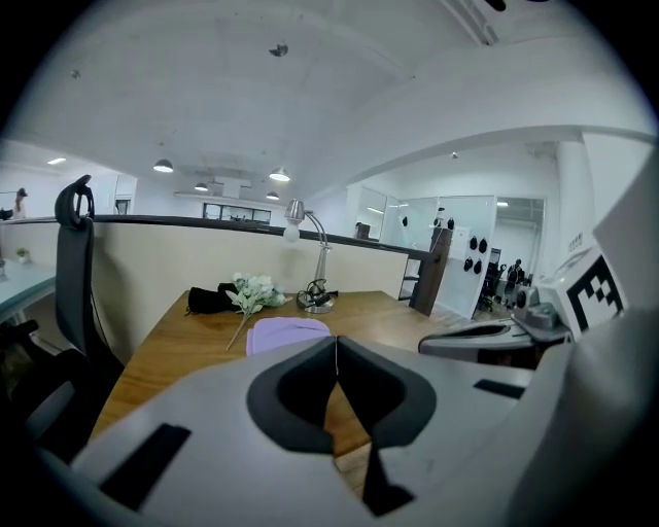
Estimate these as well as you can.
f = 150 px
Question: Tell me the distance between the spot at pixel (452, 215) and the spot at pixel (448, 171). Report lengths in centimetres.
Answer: Approx. 103.8 centimetres

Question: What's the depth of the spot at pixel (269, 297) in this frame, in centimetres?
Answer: Approx. 50.9 centimetres

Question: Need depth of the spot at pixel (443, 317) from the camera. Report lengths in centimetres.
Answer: Approx. 230.2 centimetres

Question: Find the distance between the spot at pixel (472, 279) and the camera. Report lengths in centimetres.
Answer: Approx. 235.3 centimetres

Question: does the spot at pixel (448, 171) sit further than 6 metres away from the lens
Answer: No

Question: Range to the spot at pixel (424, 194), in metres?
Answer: Approx. 3.315 metres

